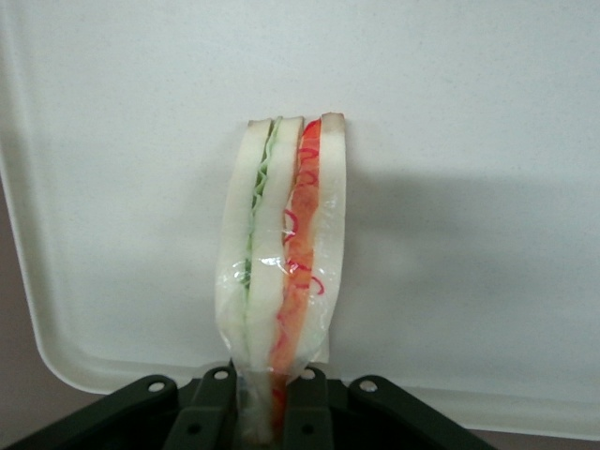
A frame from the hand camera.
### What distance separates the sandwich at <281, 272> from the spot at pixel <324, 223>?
24 mm.

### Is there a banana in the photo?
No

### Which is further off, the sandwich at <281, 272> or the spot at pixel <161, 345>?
The spot at pixel <161, 345>.

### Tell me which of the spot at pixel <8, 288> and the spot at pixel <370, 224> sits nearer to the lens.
The spot at pixel <370, 224>.

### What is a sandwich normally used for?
Eating

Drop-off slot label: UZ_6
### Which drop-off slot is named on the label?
UZ_6

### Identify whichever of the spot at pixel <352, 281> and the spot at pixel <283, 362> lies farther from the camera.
The spot at pixel <352, 281>.

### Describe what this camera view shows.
A sandwich in clear wrapping is held between dark gripper jaws at the bottom of the view. It has white bread with a green layer and an orange-red layer. Behind it is a plain white tray with rounded corners, with a shadow to the right of the sandwich.

